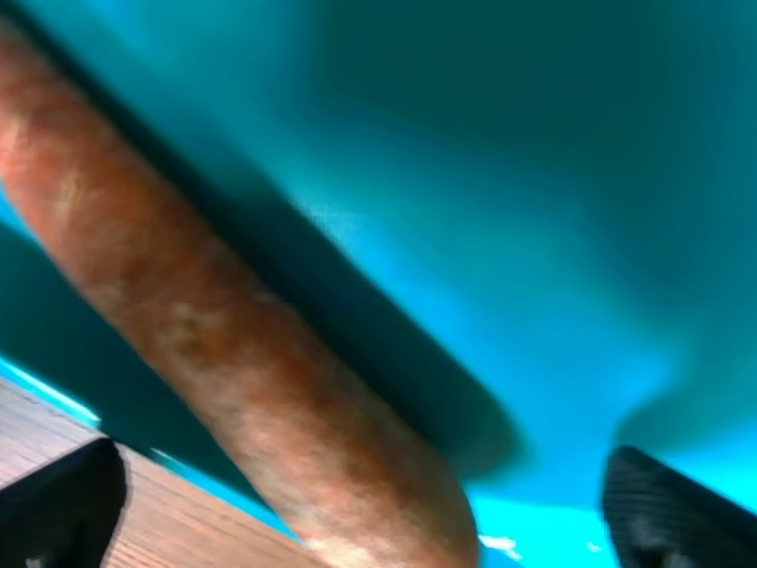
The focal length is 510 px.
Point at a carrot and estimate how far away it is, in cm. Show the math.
Position in the image: (355, 482)
Edges: (127, 340), (225, 243)
Span in pixels = sqrt((225 - 127)**2 + (340 - 243)**2) = 138 px
True span ~ 1.9 cm
Depth = focal length * true span / span in pixels = 510 * 1.9 / 138 = 7.0 cm
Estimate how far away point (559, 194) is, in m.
0.07
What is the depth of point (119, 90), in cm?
7.1
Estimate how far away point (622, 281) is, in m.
0.08
